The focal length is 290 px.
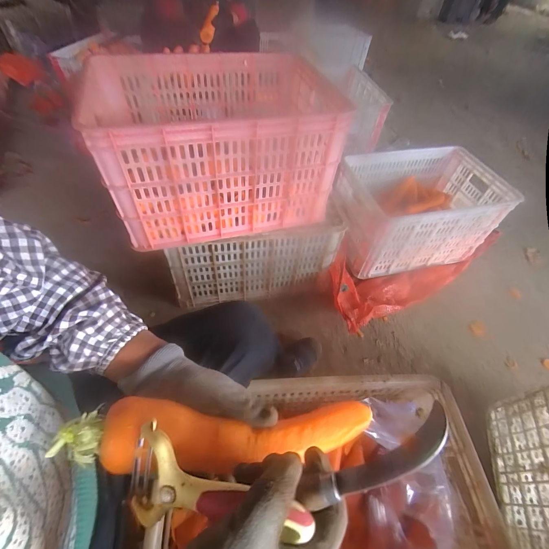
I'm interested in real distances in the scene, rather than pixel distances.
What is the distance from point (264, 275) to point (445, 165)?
2.642 ft

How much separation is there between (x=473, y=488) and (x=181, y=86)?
0.97 metres

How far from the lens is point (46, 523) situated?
210 millimetres

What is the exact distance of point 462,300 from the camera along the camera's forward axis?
943 millimetres

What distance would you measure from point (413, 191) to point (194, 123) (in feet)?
2.71

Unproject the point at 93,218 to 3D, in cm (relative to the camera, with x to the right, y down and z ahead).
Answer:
(-82.3, -25.3, 129.6)

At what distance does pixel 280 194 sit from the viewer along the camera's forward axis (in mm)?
635

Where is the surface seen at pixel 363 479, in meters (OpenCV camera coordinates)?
(0.059, 0.136, 0.188)

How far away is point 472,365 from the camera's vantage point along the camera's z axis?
802 millimetres

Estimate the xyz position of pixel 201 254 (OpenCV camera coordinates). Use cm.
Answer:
(-18.4, -5.1, 72.0)

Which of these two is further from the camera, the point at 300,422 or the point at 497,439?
the point at 497,439

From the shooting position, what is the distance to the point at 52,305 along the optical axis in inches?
10.67

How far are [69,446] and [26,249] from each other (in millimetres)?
170

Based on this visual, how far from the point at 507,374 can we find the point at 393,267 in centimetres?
42.6

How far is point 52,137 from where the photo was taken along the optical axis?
1221 mm

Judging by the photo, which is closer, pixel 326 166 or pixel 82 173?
pixel 326 166

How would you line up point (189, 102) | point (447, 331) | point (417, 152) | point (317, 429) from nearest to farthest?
point (317, 429)
point (189, 102)
point (447, 331)
point (417, 152)

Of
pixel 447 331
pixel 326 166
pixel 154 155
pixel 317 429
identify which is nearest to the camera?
pixel 317 429

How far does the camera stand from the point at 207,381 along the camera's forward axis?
270 millimetres

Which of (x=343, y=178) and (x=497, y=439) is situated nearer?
(x=497, y=439)

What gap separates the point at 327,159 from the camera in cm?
60.1

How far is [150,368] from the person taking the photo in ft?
0.90

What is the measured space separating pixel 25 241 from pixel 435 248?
1.01 metres
